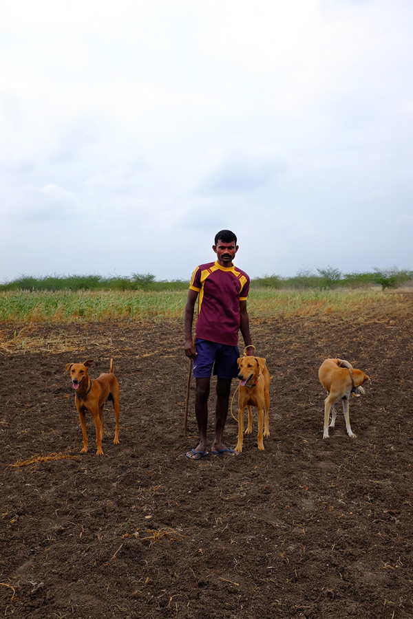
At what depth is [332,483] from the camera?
13.1 ft

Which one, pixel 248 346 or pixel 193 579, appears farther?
pixel 248 346

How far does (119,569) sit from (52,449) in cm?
232

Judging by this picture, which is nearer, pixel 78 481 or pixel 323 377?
pixel 78 481

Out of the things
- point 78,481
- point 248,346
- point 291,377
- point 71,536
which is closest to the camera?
point 71,536

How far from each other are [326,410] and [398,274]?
40876 mm

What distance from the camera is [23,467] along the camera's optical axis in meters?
4.40

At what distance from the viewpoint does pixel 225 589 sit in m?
2.62

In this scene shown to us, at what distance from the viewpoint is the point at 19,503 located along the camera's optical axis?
12.1 ft

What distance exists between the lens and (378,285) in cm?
4459

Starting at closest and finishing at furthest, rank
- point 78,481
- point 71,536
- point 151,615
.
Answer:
point 151,615 → point 71,536 → point 78,481

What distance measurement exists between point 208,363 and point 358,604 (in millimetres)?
2426

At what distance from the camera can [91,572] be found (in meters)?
2.78

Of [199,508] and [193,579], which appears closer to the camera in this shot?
[193,579]

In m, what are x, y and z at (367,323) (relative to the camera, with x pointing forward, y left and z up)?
(14.56, -4.73, -0.42)

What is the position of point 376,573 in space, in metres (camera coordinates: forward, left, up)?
(2.80, -0.96, -1.50)

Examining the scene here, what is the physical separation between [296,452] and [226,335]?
1.32 meters

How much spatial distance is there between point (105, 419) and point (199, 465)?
6.74ft

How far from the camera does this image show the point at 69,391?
287 inches

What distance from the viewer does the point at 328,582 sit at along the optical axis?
2.71 metres

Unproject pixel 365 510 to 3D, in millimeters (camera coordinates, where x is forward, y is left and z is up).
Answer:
(3557, -1141, -1447)

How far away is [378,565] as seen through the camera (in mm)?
2881

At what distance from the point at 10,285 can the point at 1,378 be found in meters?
27.8
